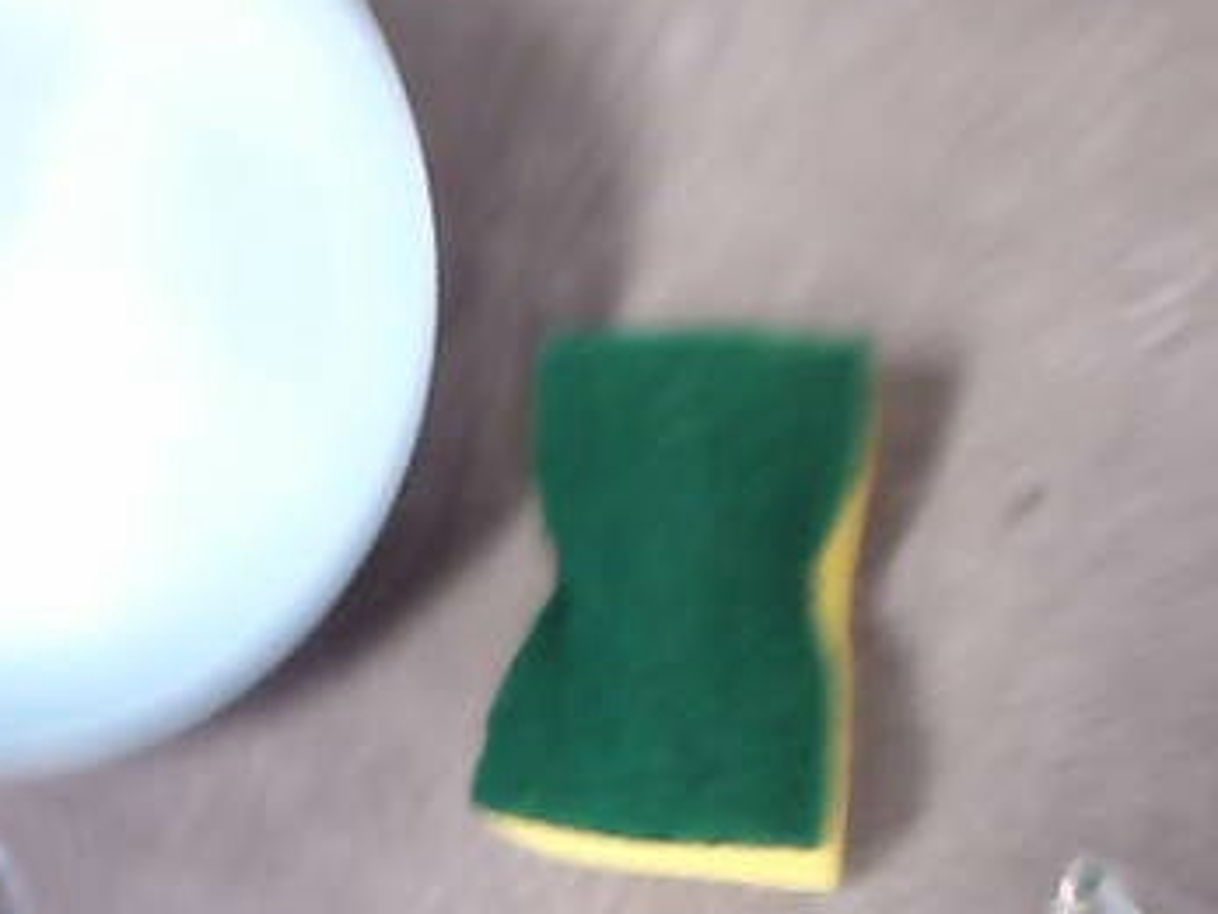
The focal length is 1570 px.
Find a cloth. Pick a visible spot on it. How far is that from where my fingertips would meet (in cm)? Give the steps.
Where the fingertips would meet: pixel (544, 906), depth ≈ 13.4 cm
Cloth: pixel (684, 604), depth ≈ 28.8 cm
Forward = object depth − fingertip depth = 28.8 − 13.4 = 15.4 cm
Right of the fingertips ≈ 2.5 cm
Down from the fingertips ≈ -2.5 cm
Total distance = √(forward² + right² + down²) = √(15.4² + 2.5² + (-2.5)²) = 15.8 cm
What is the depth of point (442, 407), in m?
0.359
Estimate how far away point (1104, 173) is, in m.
0.325
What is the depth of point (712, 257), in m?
0.350
